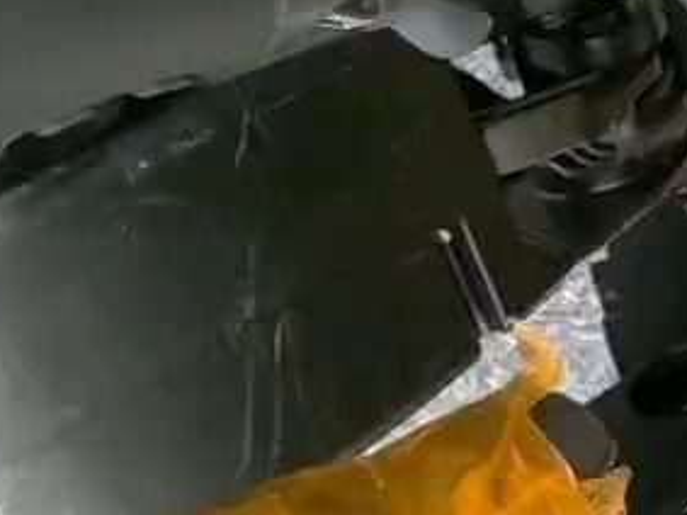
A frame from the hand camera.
Query: Need to know the nearer one: the point at (683, 78) or the point at (331, 268).
Result: the point at (331, 268)
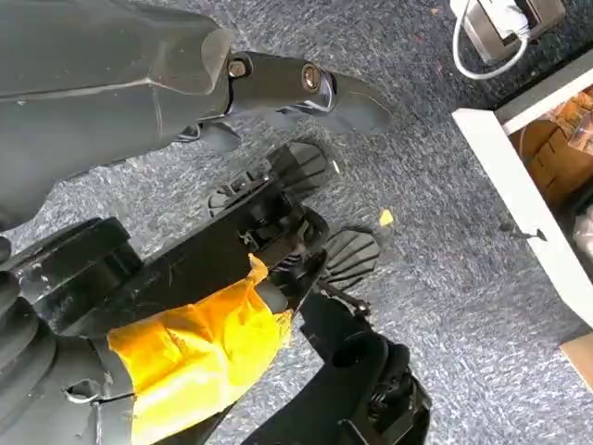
Query: Need to know the nearer one: the point at (391, 228) or the point at (495, 46).
Result: the point at (495, 46)
